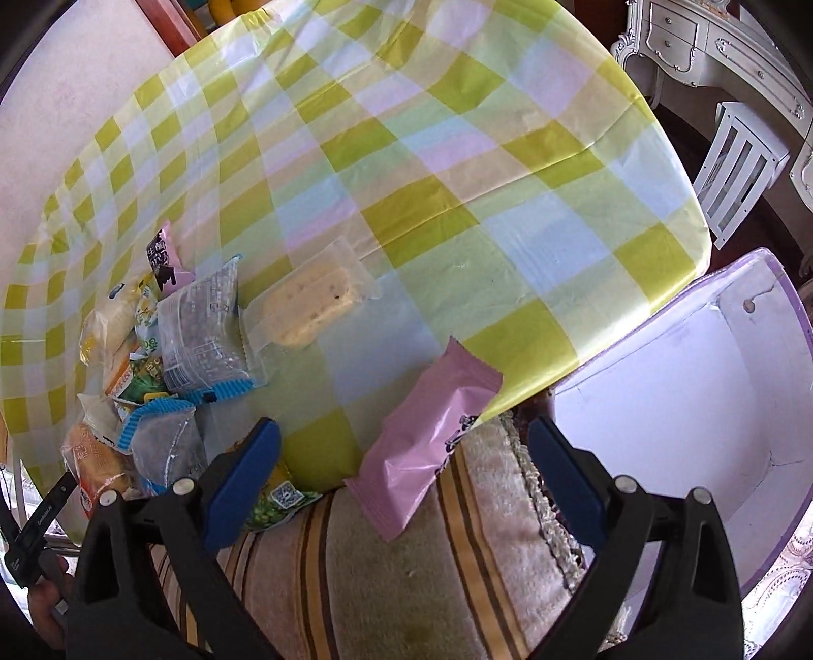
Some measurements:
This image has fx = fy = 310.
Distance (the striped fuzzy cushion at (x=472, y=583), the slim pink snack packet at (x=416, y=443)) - 61 millimetres.
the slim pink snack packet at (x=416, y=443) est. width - 31 millimetres.
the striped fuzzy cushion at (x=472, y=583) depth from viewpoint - 87 millimetres.
